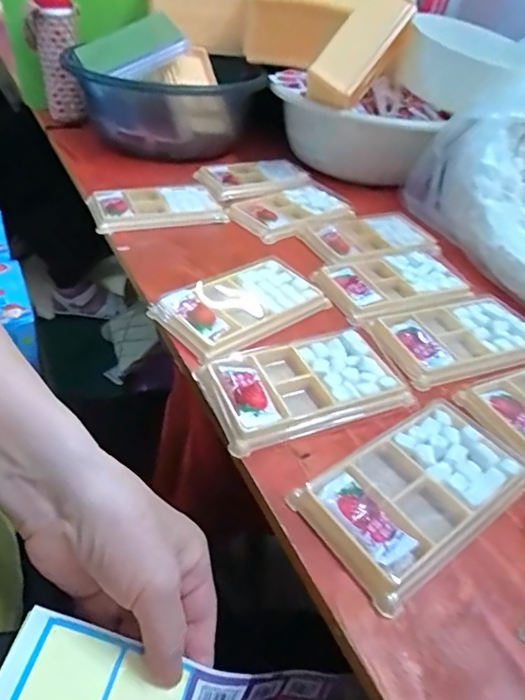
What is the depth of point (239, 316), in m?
0.409
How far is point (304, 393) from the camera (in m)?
0.346
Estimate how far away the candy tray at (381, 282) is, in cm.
47.0
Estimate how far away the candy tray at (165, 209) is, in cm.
53.9
